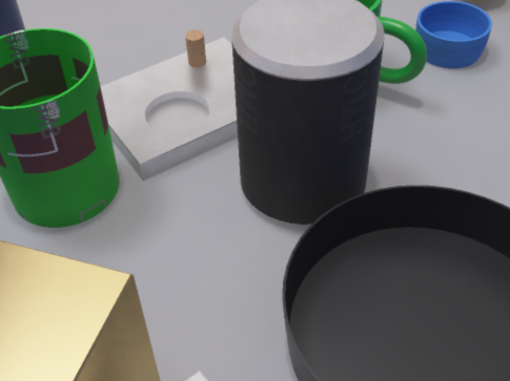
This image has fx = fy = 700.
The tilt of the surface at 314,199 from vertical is 0 deg.
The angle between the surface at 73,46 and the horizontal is 90 deg.
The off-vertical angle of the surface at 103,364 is 0 deg.
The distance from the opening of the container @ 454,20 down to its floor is 0.022m.
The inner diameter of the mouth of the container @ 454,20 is 0.047m.
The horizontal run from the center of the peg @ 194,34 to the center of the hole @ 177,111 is 0.053m.
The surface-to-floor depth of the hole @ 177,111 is 0.006m.
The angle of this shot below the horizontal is 47 deg.
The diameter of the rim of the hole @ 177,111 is 0.042m.
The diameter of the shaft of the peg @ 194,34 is 0.013m.
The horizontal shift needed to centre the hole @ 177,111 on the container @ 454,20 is 0.204m.
